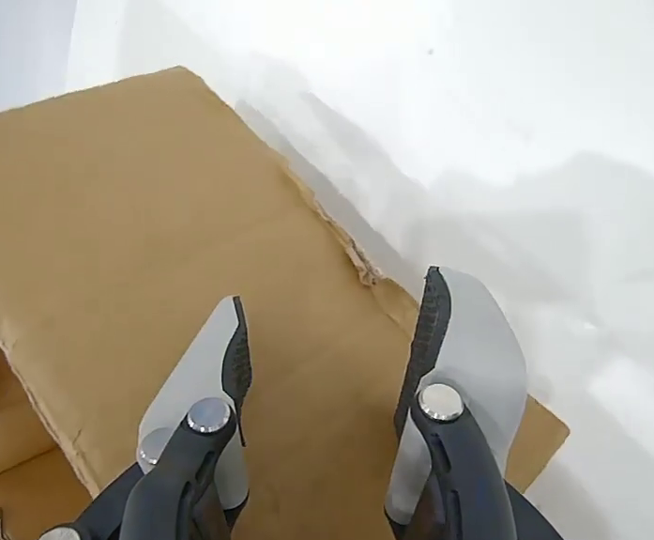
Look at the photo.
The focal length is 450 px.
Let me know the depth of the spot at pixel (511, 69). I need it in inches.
6.7 inches.
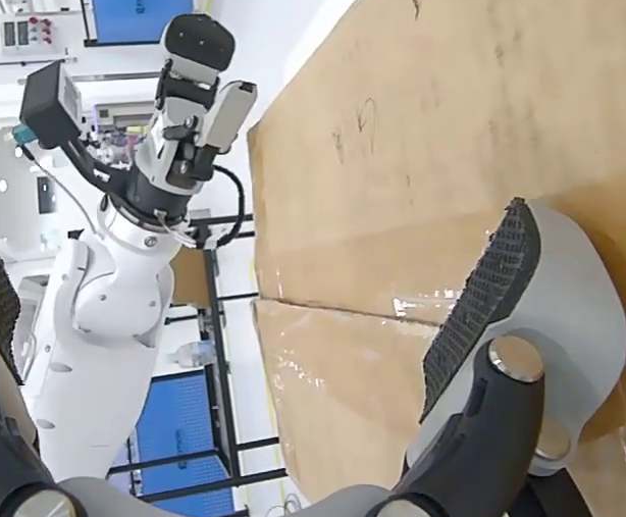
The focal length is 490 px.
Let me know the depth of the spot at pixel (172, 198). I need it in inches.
14.9 inches.
